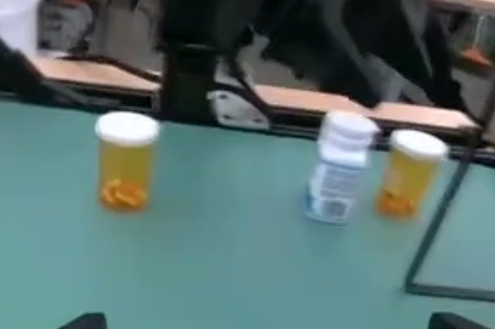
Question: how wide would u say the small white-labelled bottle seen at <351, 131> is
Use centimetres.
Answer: 3.8 centimetres

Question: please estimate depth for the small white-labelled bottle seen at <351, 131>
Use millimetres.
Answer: 431 millimetres

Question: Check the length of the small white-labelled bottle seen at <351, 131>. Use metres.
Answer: 0.087 metres

